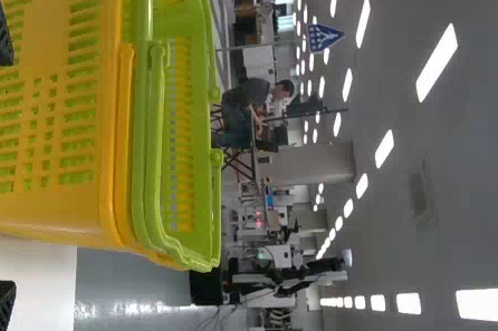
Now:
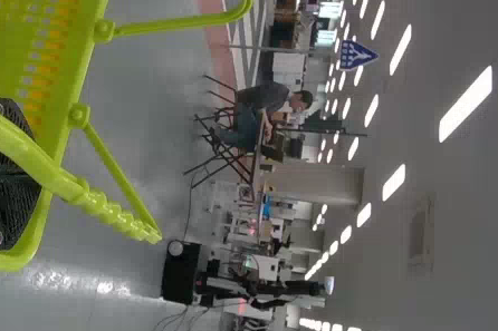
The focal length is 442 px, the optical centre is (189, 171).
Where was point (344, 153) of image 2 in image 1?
[329, 130]
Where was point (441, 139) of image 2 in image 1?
[421, 100]
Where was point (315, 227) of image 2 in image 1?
[316, 208]
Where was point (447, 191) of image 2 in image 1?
[436, 147]
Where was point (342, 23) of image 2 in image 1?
[299, 7]
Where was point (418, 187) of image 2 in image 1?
[408, 150]
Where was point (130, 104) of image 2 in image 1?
hidden
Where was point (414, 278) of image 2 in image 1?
[424, 234]
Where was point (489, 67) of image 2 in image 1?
[451, 25]
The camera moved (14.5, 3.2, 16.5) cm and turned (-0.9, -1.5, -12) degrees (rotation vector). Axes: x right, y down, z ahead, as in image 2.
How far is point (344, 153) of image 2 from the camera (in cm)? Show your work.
Match in image 1: (329, 130)
Lens distortion: small
With the camera's turn undone = (329, 130) rotated by (0.9, 1.5, 12) degrees = (348, 154)
Parallax in x = 348 - 344 = 4 px, too small to triangulate
Depth by eye ≈ 864.0 cm
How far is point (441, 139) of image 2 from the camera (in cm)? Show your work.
Match in image 1: (421, 100)
Lens distortion: small
With the camera's turn undone = (421, 100) rotated by (0.9, 1.5, 12) degrees = (447, 144)
Parallax in x = 447 - 441 = 6 px, too small to triangulate
Depth by eye ≈ 485.0 cm
